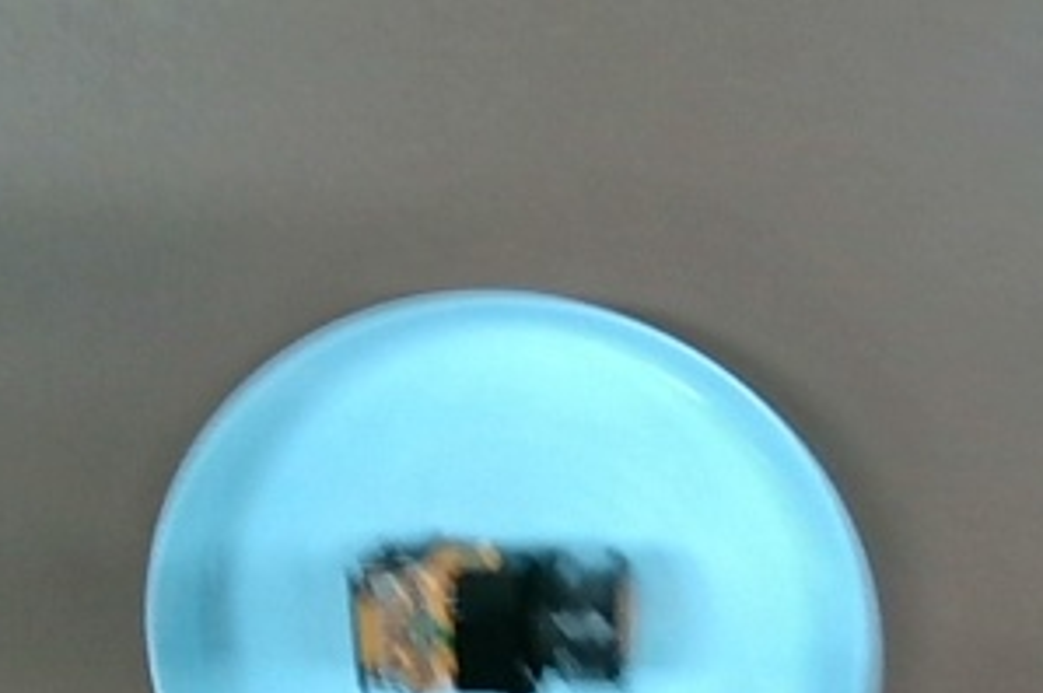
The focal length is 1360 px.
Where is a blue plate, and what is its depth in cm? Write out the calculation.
Position in the image: (505, 414)
Opposite edges: (148, 637), (880, 637)
Size in the image = 880 - 148 = 732 px
Physical size ≈ 18.8 cm
Distance = focal length * physical size / size in the image = 1360 * 18.8 / 732 = 34.9 cm
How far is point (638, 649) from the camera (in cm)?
36.2
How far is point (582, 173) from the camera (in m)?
0.33
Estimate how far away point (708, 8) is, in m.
0.32
